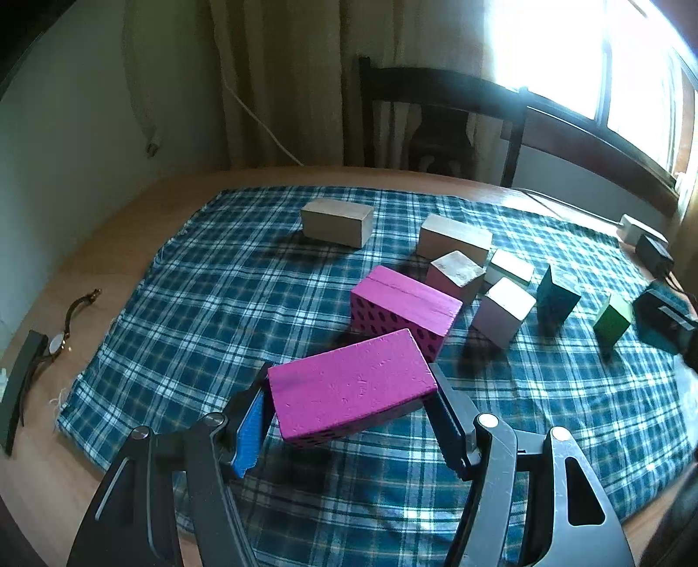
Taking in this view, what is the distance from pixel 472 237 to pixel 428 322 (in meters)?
0.106

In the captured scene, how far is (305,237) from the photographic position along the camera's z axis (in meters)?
0.250

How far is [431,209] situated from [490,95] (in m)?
0.437

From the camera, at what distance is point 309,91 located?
484 millimetres

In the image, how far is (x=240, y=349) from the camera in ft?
0.530

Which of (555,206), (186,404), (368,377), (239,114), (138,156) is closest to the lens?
(368,377)

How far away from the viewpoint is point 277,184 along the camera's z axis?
0.357 meters

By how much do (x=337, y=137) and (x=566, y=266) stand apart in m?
0.534

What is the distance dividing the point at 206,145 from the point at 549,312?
0.800 metres

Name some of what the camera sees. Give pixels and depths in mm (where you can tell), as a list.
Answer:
- blue plaid cloth (217,305): 189 mm
- chair (441,114): 489 mm
- pale pink block (503,312): 145 mm
- green block (613,320)
- wristwatch (60,340)
- dark teal block (558,299): 163 mm

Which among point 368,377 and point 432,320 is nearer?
point 368,377

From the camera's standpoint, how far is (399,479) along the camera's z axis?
106mm

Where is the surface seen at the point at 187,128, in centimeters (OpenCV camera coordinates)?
(-41.1, -42.7, 49.0)

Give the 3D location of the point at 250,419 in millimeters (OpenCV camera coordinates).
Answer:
(-33, 41, 78)

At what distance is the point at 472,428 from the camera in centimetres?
6.9

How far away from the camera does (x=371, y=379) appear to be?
0.093m

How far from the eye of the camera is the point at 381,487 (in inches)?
4.05

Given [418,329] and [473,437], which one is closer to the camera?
[473,437]
